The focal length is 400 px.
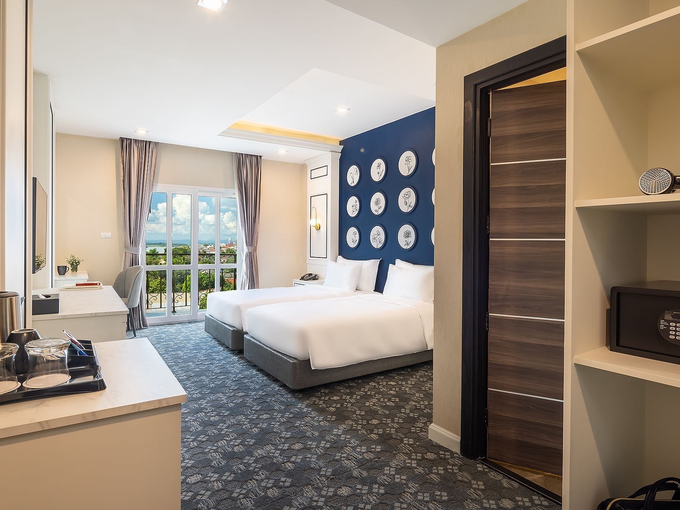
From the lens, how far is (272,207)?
265 inches

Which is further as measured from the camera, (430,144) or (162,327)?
(162,327)

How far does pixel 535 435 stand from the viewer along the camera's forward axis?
1.99 meters

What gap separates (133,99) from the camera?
2.69 m

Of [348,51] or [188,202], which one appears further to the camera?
[188,202]

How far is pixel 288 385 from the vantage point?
10.3ft

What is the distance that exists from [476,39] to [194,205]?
498cm

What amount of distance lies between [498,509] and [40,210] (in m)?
2.84

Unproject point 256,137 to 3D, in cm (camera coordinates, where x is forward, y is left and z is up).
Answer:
(544, 113, 160)

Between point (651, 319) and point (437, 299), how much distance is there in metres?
1.31

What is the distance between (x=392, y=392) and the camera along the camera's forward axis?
3.17 m

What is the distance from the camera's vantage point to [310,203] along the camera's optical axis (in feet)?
22.1

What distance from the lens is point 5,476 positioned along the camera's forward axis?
91cm

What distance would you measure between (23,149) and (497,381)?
2283 millimetres

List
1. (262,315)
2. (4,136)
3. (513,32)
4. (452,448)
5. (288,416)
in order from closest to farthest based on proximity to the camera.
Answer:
(4,136)
(513,32)
(452,448)
(288,416)
(262,315)

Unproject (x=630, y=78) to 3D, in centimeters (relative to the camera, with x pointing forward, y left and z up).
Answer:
(110, -79, 48)

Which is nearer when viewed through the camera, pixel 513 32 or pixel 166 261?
pixel 513 32

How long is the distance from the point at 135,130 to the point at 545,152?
11.9 ft

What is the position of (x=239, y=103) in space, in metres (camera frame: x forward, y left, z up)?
(3.65, 0.92, 1.38)

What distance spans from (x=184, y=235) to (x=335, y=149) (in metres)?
2.61

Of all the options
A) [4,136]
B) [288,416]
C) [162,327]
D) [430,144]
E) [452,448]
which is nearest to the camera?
[4,136]

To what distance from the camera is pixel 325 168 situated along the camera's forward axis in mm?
6344

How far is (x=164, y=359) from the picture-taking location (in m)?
4.02
